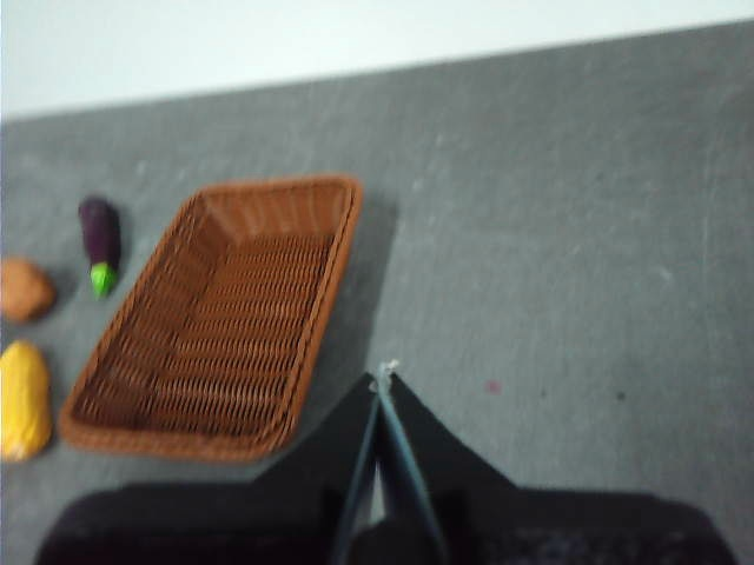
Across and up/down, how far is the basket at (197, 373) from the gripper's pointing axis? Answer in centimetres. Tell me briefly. The gripper should go 16.7 centimetres left and 17.5 centimetres down.
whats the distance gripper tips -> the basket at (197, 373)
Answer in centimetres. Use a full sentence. The straight-line distance between the gripper tips and the basket at (197, 373) is 38.9 centimetres.
